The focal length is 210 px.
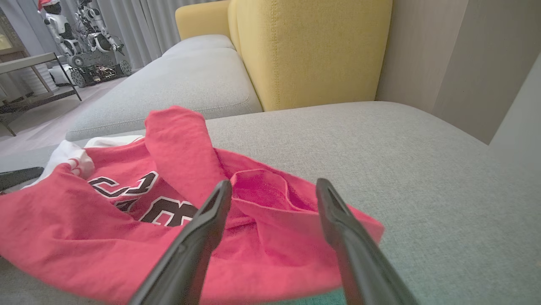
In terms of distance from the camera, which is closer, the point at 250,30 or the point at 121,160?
the point at 121,160

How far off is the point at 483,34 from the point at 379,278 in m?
0.556

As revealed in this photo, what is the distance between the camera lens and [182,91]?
2.020 ft

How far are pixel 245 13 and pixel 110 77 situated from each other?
2.863 m

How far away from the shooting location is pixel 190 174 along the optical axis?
176 millimetres

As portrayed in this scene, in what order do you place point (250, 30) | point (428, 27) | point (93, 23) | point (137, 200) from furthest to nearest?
1. point (93, 23)
2. point (250, 30)
3. point (428, 27)
4. point (137, 200)

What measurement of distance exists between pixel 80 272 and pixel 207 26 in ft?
9.430

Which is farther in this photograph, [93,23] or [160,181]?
[93,23]

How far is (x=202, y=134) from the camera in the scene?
0.186 metres

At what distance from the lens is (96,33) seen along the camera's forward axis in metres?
2.510

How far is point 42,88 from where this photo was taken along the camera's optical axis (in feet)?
7.640

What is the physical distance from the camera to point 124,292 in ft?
0.396

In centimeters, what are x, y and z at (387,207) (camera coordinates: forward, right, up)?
(19.5, 11.0, -3.6)

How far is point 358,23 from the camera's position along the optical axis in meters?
0.455

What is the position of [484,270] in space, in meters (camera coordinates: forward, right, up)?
(0.145, 0.157, -0.074)

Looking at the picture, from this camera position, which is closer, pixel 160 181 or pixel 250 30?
pixel 160 181

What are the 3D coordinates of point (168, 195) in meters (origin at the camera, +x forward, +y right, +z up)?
(0.201, -0.100, -0.025)

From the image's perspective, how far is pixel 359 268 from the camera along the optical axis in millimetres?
64

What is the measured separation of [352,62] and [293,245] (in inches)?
20.39

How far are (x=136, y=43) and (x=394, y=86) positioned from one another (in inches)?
147.99

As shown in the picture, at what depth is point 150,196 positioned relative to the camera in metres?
0.197

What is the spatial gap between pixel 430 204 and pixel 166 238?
240 mm

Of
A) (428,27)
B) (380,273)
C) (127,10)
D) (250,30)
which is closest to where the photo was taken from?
(380,273)
